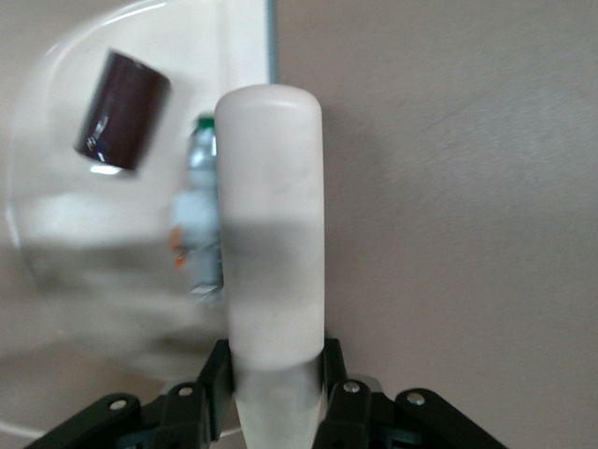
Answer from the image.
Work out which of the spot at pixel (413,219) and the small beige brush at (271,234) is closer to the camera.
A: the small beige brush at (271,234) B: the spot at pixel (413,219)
A: the small beige brush at (271,234)

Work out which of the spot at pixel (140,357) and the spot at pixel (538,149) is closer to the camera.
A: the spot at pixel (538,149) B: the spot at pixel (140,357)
A: the spot at pixel (538,149)

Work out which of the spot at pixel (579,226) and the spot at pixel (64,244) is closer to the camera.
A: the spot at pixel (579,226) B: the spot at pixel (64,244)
A: the spot at pixel (579,226)

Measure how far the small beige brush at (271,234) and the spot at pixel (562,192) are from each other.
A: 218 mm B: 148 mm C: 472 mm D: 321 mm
B: 148 mm

